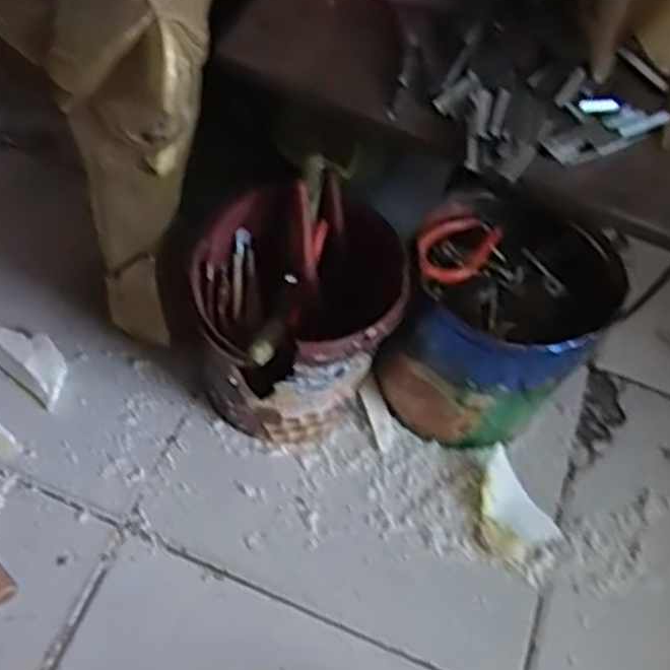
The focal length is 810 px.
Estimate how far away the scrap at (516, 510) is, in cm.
61.7
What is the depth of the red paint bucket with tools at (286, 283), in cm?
61.1
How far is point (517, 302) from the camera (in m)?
0.558
